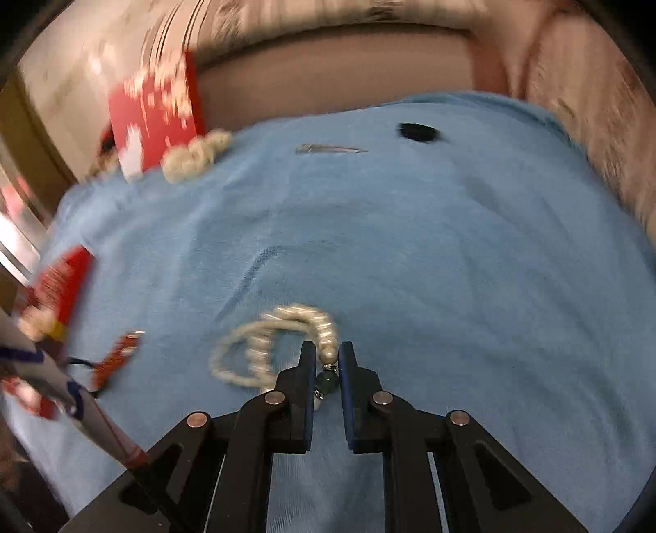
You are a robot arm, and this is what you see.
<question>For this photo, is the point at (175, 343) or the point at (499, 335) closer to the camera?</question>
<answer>point at (499, 335)</answer>
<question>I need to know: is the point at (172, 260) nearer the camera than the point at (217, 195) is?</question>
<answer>Yes</answer>
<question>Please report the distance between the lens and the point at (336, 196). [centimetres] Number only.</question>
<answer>22.3</answer>
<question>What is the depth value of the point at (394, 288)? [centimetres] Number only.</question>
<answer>16.1</answer>
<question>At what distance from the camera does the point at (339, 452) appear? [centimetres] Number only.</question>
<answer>11.3</answer>
